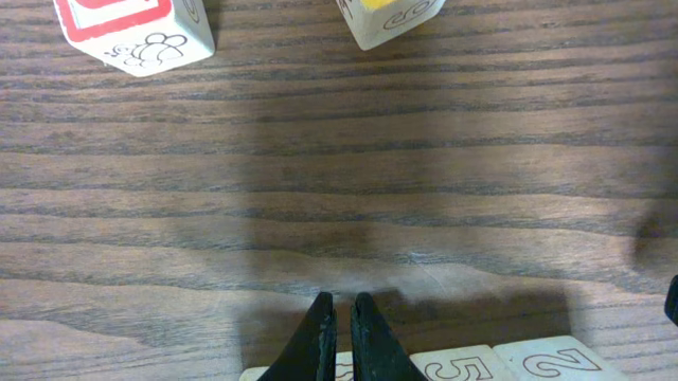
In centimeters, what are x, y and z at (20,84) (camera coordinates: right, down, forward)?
(-11.3, -3.8, 12.0)

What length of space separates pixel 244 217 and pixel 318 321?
0.057 metres

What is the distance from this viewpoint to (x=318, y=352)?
0.228ft

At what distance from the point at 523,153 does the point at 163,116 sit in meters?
0.127

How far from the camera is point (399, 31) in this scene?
11.5 centimetres

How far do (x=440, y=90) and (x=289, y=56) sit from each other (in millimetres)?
53

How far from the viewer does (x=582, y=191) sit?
120 millimetres

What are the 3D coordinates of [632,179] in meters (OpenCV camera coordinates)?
(0.103, -0.004, 0.120)

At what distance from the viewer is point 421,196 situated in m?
0.121

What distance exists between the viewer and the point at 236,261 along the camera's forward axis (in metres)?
0.122

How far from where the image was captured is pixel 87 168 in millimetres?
121

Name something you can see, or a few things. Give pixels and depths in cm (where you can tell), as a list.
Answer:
- yellow-topped cube (390, 13)
- red-lettered cube (132, 26): 8.9 cm

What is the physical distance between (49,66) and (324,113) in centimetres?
9.8

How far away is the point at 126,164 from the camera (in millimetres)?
121

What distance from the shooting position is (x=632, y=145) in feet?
0.392
